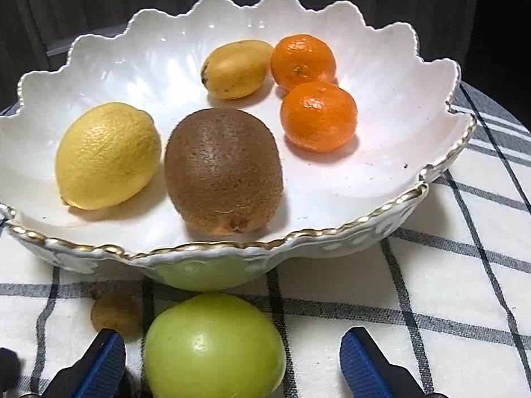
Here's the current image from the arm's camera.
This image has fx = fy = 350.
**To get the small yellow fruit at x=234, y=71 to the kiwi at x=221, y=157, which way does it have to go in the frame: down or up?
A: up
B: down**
B: down

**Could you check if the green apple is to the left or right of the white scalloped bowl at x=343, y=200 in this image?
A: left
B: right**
A: left

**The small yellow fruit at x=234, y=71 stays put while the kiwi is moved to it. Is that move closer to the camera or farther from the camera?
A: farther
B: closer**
A: farther

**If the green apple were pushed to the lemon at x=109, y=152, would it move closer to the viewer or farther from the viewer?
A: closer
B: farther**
B: farther

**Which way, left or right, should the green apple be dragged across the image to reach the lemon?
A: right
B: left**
B: left

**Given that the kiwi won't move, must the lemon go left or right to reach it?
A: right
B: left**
A: right

